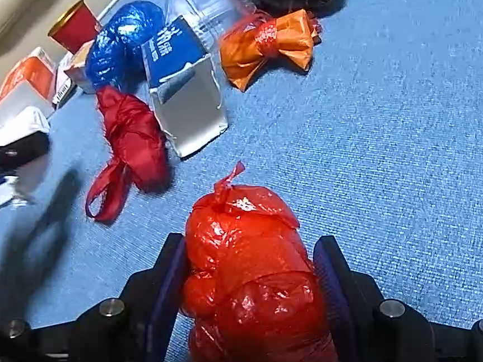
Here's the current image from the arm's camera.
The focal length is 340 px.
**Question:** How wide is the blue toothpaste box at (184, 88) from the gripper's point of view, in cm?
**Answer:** About 3.8 cm.

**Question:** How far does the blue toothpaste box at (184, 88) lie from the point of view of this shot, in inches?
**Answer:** About 7.5 in.

